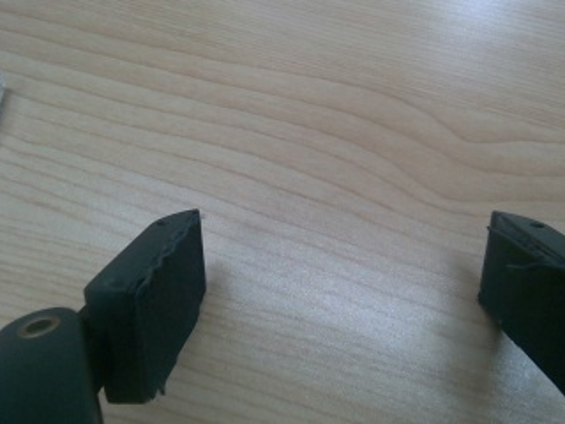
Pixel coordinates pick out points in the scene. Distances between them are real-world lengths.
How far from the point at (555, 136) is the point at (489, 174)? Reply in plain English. Straight-line distance, the point at (489, 174) to the point at (555, 136): 3.0 centimeters.
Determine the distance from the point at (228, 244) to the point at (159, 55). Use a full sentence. The vector from the point at (228, 244) to the point at (159, 55) has a length of 8.7 centimeters.
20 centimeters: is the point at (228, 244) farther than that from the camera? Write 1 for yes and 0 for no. 0
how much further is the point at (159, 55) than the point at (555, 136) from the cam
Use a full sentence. The camera's distance to the point at (159, 55) is greater than its distance to the point at (555, 136) by 3.0 centimeters.
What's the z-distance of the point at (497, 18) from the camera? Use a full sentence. The range from the camera to the point at (497, 18) is 15.2 centimeters.
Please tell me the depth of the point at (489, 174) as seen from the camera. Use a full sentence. The point at (489, 174) lies at roughly 11.6 centimeters from the camera.
